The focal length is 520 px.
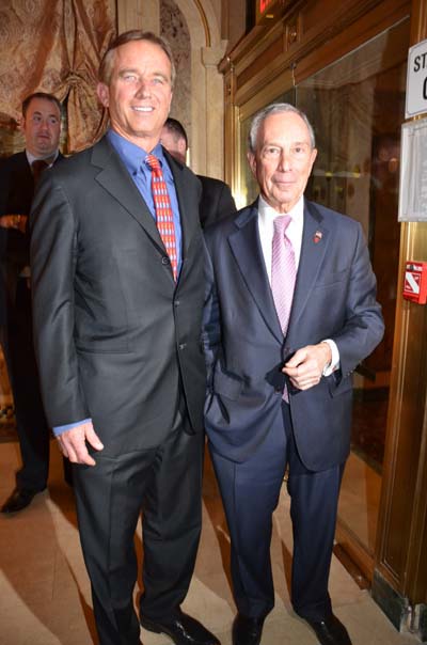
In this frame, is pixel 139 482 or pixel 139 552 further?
pixel 139 552

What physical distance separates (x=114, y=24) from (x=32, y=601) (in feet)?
13.1

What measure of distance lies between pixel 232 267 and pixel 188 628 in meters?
1.32

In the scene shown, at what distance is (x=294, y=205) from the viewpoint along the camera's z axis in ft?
5.47

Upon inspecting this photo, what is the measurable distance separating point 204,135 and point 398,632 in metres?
3.77

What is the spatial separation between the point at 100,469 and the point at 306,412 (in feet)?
2.17

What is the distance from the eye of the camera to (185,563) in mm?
1905

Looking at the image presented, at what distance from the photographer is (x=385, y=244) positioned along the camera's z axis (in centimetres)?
286

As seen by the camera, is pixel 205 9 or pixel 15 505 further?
pixel 205 9

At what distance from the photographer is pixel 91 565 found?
5.45 feet

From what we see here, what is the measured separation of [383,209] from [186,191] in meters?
1.59

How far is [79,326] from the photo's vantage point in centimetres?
151

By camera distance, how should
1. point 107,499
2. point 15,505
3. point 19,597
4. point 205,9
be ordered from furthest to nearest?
1. point 205,9
2. point 15,505
3. point 19,597
4. point 107,499

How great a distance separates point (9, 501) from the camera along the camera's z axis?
2.82 meters

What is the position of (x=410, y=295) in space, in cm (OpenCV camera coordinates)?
(67, -9, 177)

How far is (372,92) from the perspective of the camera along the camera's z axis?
264cm

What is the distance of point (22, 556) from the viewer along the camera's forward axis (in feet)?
7.99

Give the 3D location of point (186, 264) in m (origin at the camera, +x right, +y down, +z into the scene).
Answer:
(-0.08, -0.18, 1.58)

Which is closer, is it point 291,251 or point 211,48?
point 291,251

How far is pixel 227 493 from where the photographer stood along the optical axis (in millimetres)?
1816

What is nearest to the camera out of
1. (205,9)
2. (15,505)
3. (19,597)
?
(19,597)

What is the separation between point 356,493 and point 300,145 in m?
2.02

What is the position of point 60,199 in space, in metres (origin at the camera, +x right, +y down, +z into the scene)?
(-0.41, -0.33, 1.39)
